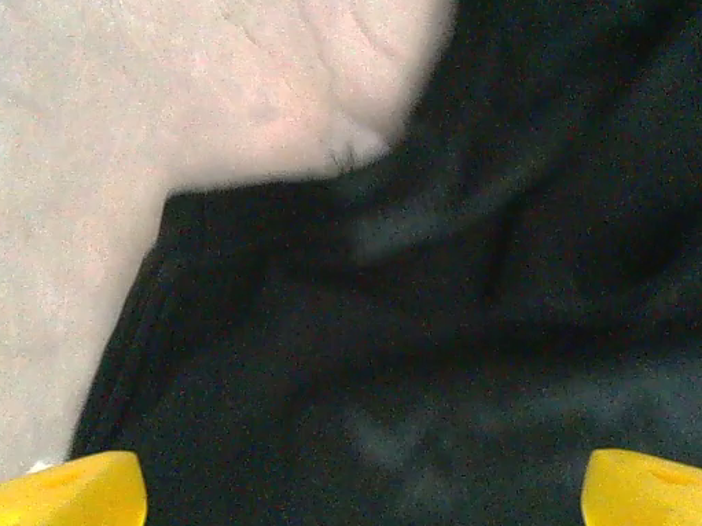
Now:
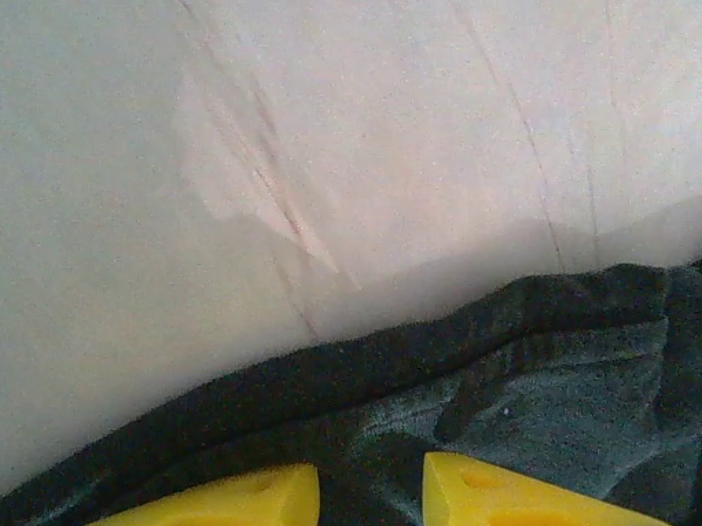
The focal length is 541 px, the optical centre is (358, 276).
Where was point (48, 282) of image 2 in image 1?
out of view
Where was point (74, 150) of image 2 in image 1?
out of view
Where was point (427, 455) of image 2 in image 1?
on the gripper
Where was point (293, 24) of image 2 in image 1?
out of view
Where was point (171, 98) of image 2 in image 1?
out of view
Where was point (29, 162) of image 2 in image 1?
out of view
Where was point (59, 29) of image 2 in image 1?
out of view
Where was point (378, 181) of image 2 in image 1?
out of view
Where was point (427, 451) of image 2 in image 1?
on the gripper
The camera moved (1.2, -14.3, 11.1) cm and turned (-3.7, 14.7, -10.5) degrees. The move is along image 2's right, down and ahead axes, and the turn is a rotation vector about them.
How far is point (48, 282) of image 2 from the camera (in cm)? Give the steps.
Match in image 1: out of view, so can't triangulate
Depth ≈ 6.2 cm
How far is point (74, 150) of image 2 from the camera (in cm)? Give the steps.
Match in image 1: out of view, so can't triangulate
Depth ≈ 5.9 cm
